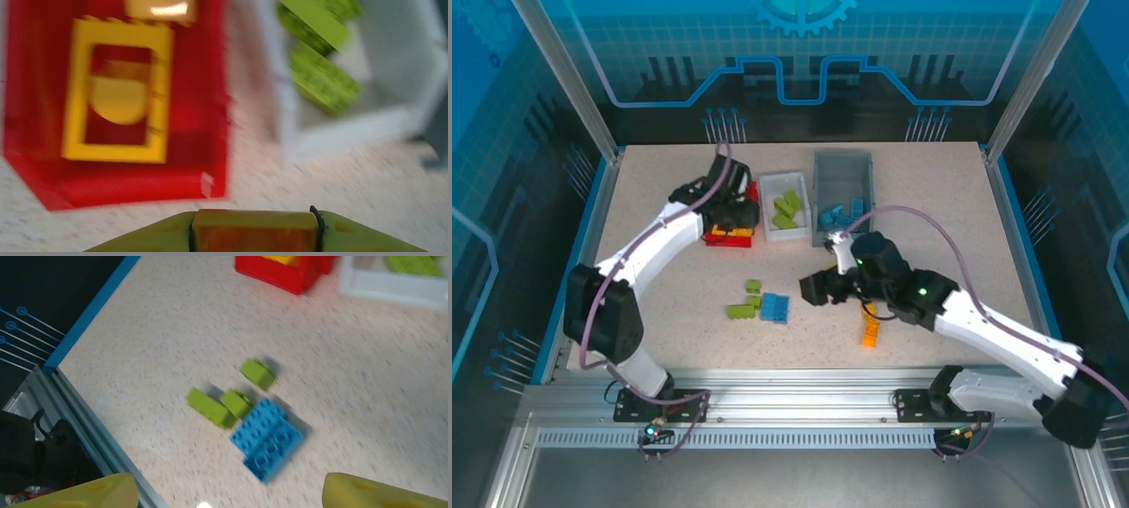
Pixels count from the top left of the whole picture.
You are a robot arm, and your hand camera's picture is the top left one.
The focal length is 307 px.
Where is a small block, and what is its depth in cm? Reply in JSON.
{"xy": [159, 5], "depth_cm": 21.9}
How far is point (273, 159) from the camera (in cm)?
25.4
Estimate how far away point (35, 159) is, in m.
0.172
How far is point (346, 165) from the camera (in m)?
0.263
